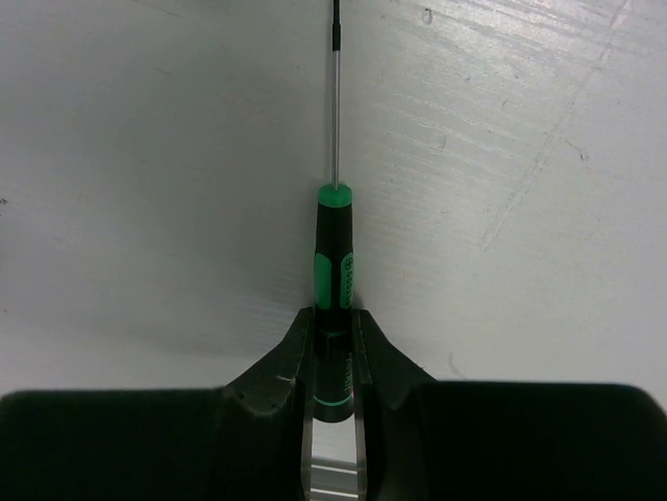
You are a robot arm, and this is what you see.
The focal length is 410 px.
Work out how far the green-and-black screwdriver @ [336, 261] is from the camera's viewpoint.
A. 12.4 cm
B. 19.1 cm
A
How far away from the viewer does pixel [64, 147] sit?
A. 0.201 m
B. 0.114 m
B
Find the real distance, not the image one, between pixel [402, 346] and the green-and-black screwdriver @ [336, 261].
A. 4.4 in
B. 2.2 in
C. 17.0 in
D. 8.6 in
B
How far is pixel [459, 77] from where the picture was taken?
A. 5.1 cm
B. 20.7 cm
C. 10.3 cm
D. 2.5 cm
C
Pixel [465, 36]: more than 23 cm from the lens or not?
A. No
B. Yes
A
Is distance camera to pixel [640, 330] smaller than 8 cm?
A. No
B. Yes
A
